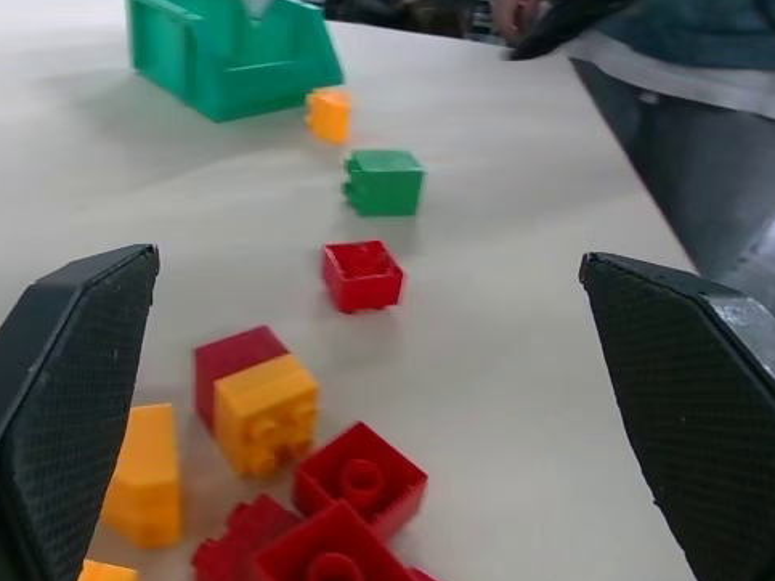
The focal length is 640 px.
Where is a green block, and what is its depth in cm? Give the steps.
Location: (384, 178)
Endpoints: (344, 183), (421, 183)
Size in pixels = 421 - 344 = 77 px
Physical size ≈ 4.4 cm
Distance = focal length * physical size / size in pixels = 640 * 4.4 / 77 = 36.6 cm
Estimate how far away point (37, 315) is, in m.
0.07
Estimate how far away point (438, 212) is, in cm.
36.8
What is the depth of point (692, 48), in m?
0.80
